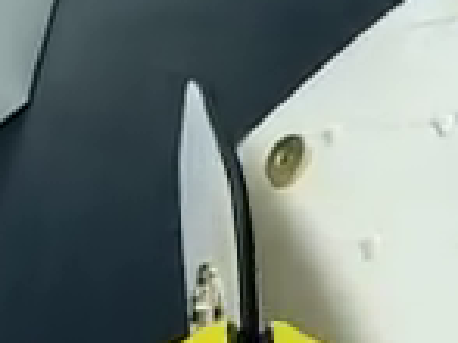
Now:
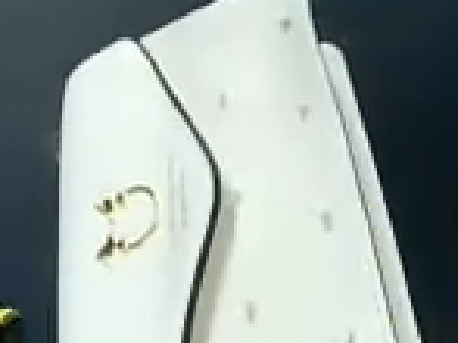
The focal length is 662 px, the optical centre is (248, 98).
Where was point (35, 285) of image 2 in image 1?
out of view
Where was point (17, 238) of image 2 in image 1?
out of view
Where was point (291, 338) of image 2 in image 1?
out of view
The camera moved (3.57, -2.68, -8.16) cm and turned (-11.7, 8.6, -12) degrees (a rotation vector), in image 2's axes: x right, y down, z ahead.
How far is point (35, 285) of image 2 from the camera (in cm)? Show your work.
Same point in image 1: out of view, so can't triangulate
Depth by eye: about 32.4 cm
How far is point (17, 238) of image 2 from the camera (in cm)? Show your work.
Same point in image 1: out of view, so can't triangulate
Depth by eye: about 34.6 cm
